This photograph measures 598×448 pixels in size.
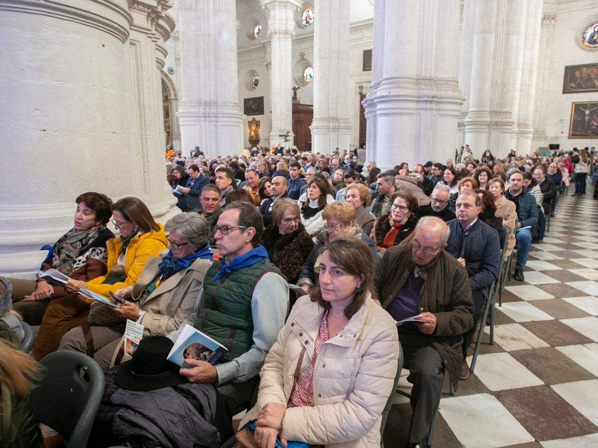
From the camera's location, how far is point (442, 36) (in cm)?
886

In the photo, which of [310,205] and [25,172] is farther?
[310,205]

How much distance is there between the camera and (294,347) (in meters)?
1.74

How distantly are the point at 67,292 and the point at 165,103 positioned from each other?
26.1 metres

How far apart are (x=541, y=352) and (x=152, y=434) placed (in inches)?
131

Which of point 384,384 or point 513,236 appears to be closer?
point 384,384

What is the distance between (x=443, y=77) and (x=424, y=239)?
798 cm

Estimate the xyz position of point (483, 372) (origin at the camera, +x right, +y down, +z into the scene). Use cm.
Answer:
(155, 124, 306)

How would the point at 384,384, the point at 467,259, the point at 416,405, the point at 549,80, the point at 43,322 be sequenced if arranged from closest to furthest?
the point at 384,384, the point at 416,405, the point at 43,322, the point at 467,259, the point at 549,80

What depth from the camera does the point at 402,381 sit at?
9.96 feet

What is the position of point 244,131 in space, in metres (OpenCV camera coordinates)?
(-4.34, -7.56, 30.85)

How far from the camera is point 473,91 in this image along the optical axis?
13.8 meters

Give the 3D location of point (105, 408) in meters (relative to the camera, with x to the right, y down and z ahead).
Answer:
(-0.84, 0.80, 1.70)

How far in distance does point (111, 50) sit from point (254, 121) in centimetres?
2731

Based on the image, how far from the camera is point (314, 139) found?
16446 millimetres

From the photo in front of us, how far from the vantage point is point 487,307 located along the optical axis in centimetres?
302

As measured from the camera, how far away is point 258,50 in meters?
29.8

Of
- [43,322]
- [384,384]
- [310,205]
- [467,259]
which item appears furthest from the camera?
[310,205]

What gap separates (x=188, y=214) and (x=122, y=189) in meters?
1.21

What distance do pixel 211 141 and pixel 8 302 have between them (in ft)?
35.6

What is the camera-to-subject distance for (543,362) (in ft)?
10.4

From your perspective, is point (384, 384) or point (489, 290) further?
point (489, 290)

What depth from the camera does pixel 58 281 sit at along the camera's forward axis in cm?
260
